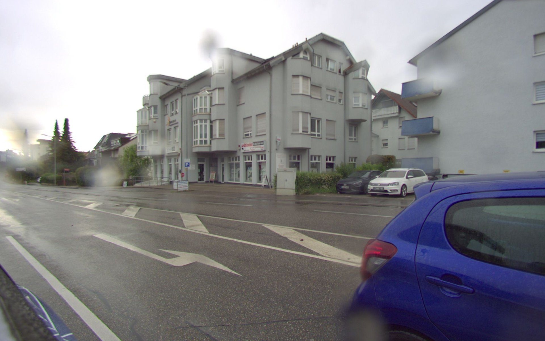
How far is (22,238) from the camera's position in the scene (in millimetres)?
6836

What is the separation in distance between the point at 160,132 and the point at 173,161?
4477mm

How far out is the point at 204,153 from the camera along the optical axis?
28.3 m

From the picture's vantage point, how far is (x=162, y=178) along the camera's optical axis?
33846 mm

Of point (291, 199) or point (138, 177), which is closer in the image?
point (291, 199)

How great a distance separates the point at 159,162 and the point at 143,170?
7.57 metres

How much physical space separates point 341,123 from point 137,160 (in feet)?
95.4

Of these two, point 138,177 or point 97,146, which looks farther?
point 97,146

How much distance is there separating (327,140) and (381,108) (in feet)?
58.7

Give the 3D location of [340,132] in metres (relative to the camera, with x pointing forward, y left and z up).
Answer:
(27.03, -6.91, 3.47)

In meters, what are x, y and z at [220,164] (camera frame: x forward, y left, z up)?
(29.01, 4.91, 0.47)

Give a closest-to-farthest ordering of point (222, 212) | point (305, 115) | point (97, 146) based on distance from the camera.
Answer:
point (222, 212) → point (305, 115) → point (97, 146)

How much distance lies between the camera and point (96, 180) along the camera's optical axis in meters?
39.5

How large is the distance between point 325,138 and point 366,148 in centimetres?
639

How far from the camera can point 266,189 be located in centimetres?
2150

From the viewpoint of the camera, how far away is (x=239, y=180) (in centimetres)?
2669

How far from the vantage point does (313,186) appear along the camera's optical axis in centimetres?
1758

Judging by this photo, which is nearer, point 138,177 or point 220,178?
point 220,178

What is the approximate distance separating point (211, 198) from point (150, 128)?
65.7 feet

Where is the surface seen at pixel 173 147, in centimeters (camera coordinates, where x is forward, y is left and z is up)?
(3006, 1006, 229)

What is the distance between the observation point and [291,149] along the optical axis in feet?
75.6

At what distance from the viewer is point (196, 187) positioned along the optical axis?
26.6 metres

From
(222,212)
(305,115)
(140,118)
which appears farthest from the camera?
(140,118)
